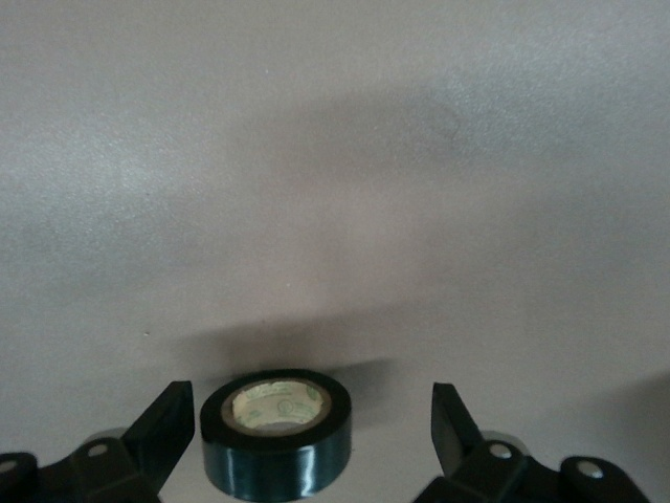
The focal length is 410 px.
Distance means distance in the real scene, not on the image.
What is the direct line distance between point (307, 253) and point (77, 347)? No need to be exact.
approximately 9 cm

How far from the camera would you say point (77, 347) is? No need to be exact.
approximately 15 cm

I want to know how far point (329, 265) is from point (117, 418). No need to be exact.
approximately 11 cm

Report the depth value at point (329, 265). No need to be exact.
approximately 15 cm

How far is point (233, 361) from where the picture was taken? No need to be exact.
approximately 16 cm

